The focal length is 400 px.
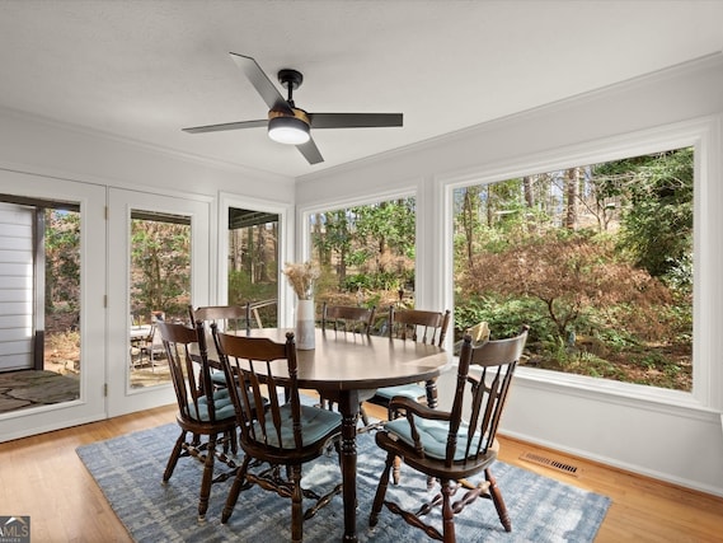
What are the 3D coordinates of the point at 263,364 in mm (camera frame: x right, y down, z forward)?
(-510, 482, 2090)

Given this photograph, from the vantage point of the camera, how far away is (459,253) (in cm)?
377

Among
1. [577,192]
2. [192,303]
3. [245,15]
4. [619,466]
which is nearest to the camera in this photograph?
[245,15]

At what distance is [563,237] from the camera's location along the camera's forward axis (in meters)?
3.22

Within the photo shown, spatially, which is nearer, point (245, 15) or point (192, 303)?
point (245, 15)

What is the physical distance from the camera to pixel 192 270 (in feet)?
13.6

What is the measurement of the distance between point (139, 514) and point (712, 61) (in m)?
4.07

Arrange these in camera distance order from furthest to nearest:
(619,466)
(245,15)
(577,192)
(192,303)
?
(192,303) → (577,192) → (619,466) → (245,15)

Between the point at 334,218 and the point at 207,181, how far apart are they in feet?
4.82

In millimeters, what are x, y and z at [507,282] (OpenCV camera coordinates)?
(1257, 98, 3498)

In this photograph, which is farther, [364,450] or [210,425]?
[364,450]

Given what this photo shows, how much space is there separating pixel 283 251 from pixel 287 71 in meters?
2.80

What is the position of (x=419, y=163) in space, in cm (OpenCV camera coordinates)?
(56, -103, 386)

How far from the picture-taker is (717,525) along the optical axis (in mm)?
2104

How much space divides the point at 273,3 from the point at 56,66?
60.8 inches

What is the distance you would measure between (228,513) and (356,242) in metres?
3.12

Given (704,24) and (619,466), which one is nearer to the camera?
(704,24)

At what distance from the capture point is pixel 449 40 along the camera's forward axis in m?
2.19

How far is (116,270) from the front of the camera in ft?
11.9

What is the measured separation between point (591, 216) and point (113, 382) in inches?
168

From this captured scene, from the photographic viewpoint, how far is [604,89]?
9.03 ft

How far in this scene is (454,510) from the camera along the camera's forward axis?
1821 millimetres

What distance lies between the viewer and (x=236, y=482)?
2.03m
